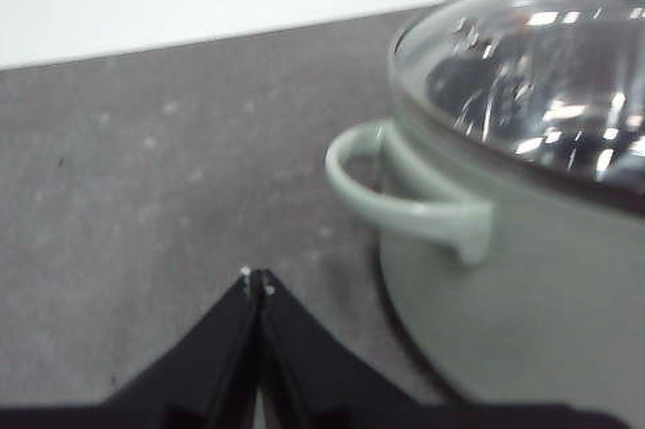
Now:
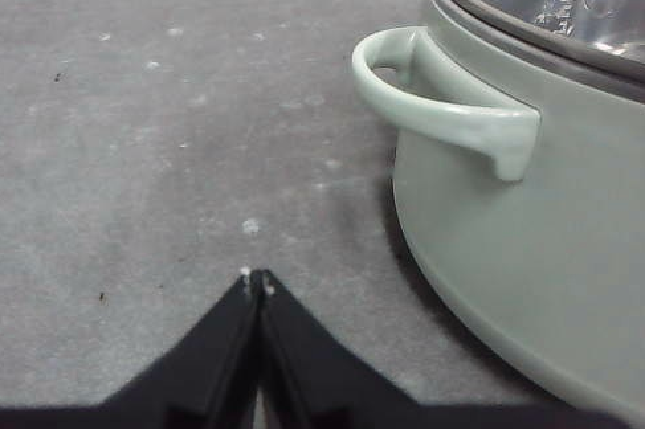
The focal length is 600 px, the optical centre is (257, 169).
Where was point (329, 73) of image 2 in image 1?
[317, 141]
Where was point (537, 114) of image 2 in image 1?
[490, 206]
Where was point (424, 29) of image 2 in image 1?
[390, 122]
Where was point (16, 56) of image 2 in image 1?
[21, 142]
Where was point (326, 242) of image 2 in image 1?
[322, 313]
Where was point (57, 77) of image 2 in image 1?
[61, 161]
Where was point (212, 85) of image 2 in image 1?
[207, 160]
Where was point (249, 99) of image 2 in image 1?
[243, 172]
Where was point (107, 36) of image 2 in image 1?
[107, 117]
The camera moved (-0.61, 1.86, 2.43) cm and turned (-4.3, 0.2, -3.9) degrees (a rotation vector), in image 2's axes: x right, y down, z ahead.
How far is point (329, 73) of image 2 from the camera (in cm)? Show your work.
Match in image 1: (317, 141)
Lens distortion: small
With the camera's turn undone = (317, 141) rotated by (4.3, -0.2, 3.9) degrees = (319, 100)
Disparity in y = 100 - 73 = 27 px
Pixels from centre = 100 - 169 = -69 px
Depth = (focal length * move down - pixels from centre * move ahead) / disparity = (600 * 1.86 - (-69) * 2.43) / 27 = (1116 - (-167.67)) / 27 = 1283.67 / 27 = 47.5 cm
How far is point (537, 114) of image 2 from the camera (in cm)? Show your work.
Match in image 1: (490, 206)
Lens distortion: small
With the camera's turn undone = (490, 206) rotated by (4.3, -0.2, 3.9) degrees = (485, 177)
Disparity in y = 177 - 114 = 63 px
Pixels from centre = 177 - 169 = 8 px
Depth = (focal length * move down - pixels from centre * move ahead) / disparity = (600 * 1.86 - 8 * 2.43) / 63 = (1116 - 19.44) / 63 = 1096.56 / 63 = 17.4 cm
